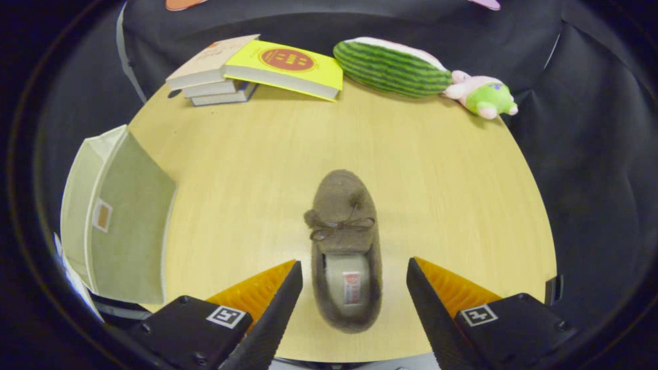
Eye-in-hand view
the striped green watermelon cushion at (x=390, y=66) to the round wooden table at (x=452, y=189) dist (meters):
0.322
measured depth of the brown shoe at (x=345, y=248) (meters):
0.210
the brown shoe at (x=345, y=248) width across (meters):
0.074
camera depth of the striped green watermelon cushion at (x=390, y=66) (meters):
0.404
